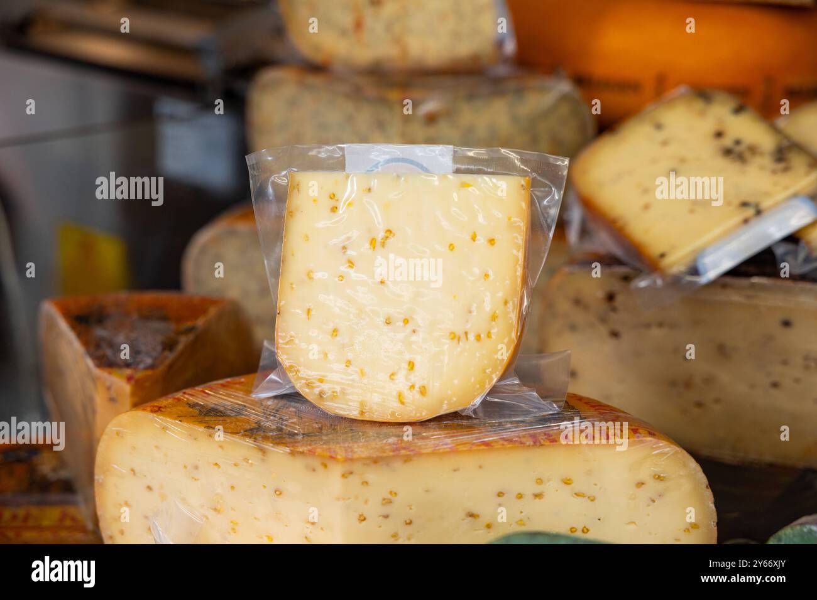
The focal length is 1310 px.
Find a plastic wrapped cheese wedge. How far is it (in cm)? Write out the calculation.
Location: (389, 474)
Edge pixels: (100, 469), (703, 483)
Size in pixels = √((703 - 100)² + (483 - 469)²) = 603 px
Physical size ≈ 26.0 cm
Depth = focal length × physical size / size in pixels = 1310 × 26.0 / 603 = 56.5 cm
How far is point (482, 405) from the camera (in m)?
0.58
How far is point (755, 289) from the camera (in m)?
0.74
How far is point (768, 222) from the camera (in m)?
0.72
